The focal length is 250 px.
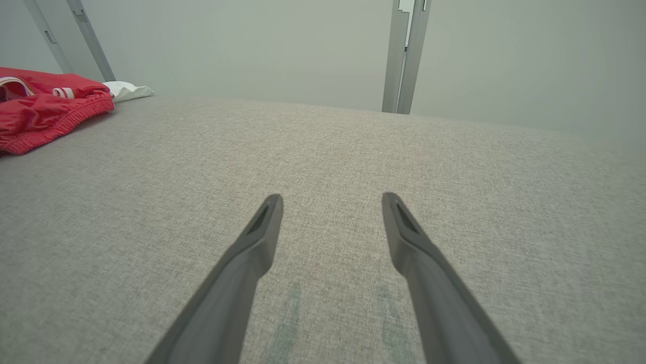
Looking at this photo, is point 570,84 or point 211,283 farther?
point 570,84

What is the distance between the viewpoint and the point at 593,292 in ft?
0.41

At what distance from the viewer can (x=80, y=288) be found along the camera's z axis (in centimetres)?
13.9

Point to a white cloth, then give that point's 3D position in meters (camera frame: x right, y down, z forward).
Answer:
(128,91), at (-0.327, -0.152, 0.410)

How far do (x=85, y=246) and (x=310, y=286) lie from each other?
0.514ft

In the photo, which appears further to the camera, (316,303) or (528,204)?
(528,204)

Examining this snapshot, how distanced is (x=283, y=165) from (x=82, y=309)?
6.33 inches

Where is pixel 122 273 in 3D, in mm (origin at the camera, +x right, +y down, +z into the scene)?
(-121, 56, 146)

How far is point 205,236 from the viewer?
0.17 meters

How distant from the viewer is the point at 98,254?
0.16 metres

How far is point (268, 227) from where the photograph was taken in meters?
0.09

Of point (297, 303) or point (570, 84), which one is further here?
point (570, 84)

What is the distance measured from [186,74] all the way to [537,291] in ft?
2.72

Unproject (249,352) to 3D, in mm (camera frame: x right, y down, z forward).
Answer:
(-34, 80, 114)

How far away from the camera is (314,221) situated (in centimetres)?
17.3

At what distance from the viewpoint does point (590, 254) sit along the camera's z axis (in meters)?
0.14

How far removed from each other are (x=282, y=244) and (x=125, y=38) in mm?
861

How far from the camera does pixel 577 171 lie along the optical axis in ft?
0.69
